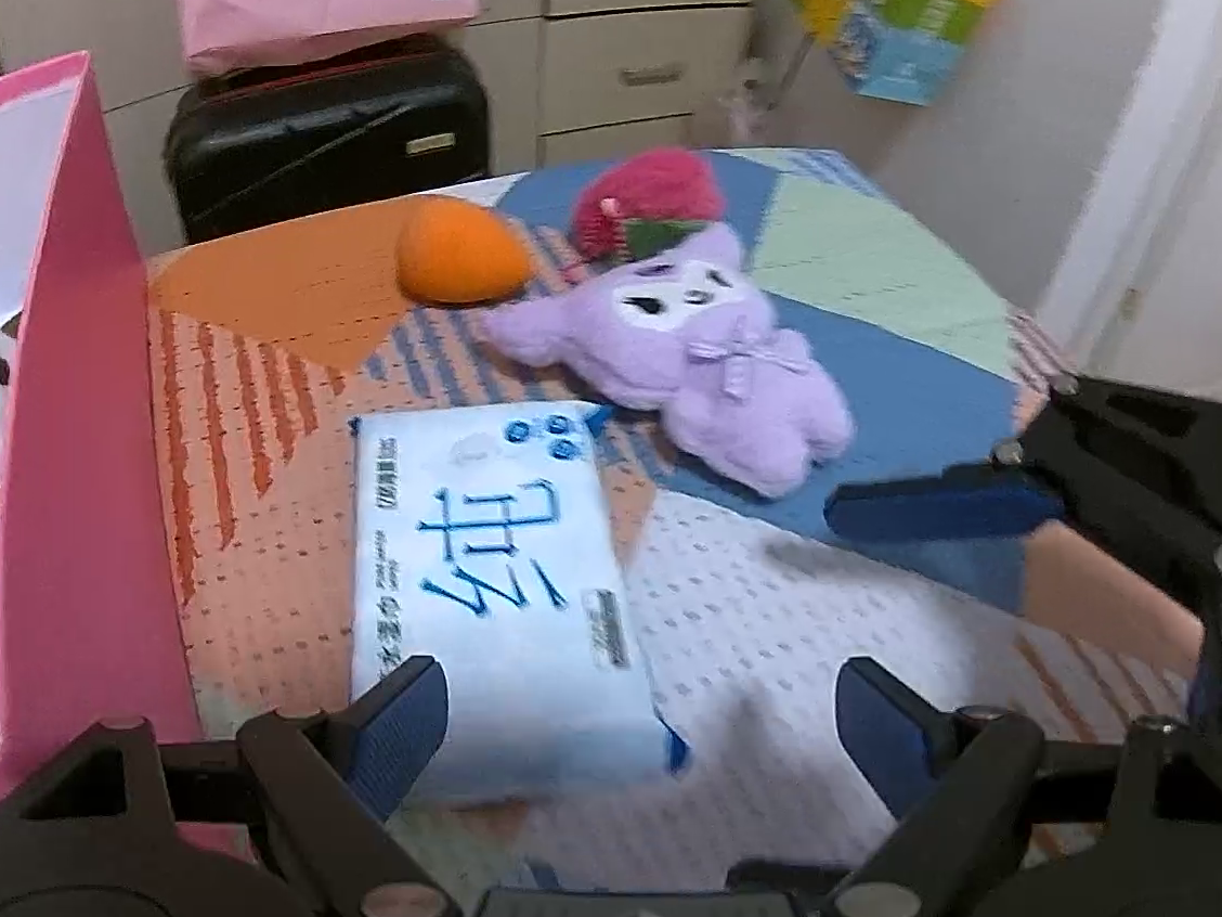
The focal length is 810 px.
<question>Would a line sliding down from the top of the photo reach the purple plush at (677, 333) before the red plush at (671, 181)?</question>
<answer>No.</answer>
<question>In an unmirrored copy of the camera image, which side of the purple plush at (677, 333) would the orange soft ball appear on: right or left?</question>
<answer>Left.</answer>
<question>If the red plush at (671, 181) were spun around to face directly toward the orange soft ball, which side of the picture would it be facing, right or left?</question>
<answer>Left.</answer>
